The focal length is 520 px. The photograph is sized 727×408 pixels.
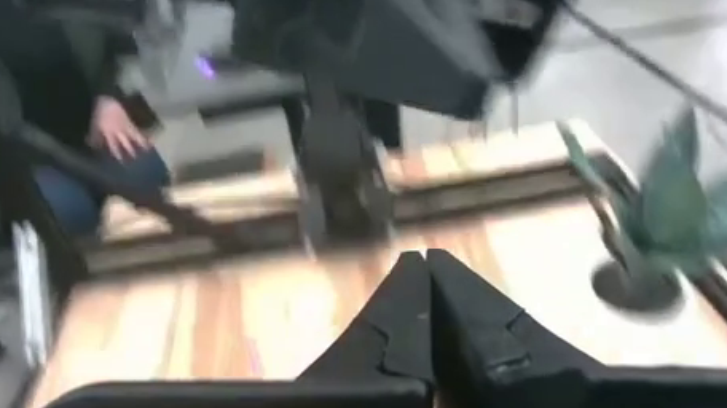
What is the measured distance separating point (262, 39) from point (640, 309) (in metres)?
0.448

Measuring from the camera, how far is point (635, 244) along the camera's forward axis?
424mm

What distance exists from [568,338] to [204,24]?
1.053 m

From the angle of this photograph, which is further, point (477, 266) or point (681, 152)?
point (477, 266)

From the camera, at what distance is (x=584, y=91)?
270.9cm

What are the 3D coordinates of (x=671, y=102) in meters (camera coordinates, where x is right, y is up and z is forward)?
(1.537, 0.504, 2.530)

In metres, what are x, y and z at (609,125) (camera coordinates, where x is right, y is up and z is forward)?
(1.171, 0.375, 2.428)

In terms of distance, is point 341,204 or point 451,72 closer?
point 451,72

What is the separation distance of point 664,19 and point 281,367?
371.6 centimetres

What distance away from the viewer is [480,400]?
66 millimetres

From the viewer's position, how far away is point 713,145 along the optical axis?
221.3 cm

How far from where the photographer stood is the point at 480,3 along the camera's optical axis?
0.617 feet

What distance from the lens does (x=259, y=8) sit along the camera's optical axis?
0.457ft

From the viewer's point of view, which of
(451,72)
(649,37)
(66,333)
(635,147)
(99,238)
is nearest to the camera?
(451,72)

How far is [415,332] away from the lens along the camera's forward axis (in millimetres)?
73

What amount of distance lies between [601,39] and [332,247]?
314.3cm

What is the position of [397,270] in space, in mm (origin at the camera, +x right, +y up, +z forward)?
(6, -12, 96)

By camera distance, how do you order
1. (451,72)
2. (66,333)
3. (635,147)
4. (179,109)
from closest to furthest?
(451,72)
(66,333)
(179,109)
(635,147)

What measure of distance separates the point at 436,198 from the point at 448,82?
1.978 feet

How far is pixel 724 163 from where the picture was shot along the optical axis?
6.949ft

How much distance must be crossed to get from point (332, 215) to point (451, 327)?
0.594 meters

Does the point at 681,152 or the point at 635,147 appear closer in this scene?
the point at 681,152

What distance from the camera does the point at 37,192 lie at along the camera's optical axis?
22.69 inches
